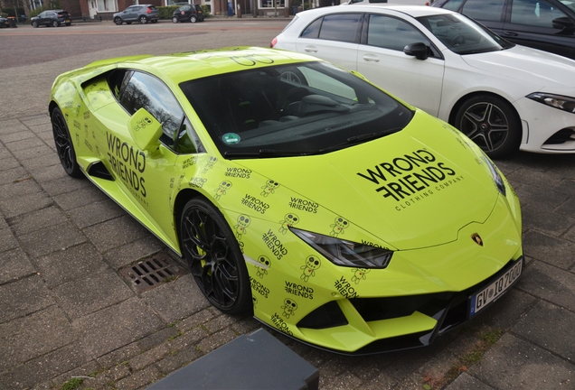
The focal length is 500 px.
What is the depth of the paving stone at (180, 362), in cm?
257.2
